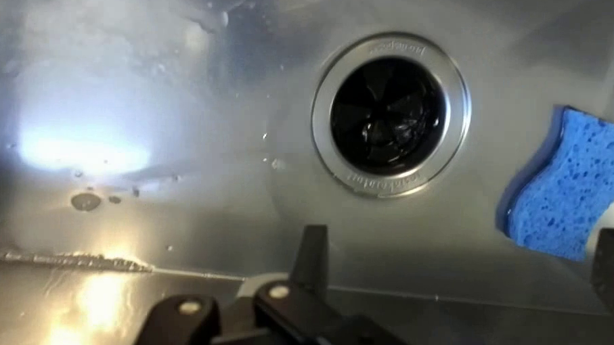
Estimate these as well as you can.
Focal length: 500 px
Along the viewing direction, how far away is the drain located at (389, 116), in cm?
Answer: Somewhere near 39.4 centimetres.
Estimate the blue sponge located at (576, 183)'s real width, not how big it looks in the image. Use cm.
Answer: Around 7.3 centimetres across.
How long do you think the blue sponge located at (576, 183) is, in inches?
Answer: My estimate is 4.5 inches.
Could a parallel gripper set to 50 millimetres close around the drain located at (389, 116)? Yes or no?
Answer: no
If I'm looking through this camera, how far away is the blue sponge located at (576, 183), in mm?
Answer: I'd say 388 millimetres.
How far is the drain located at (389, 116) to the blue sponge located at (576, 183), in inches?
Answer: About 6.1 inches apart.
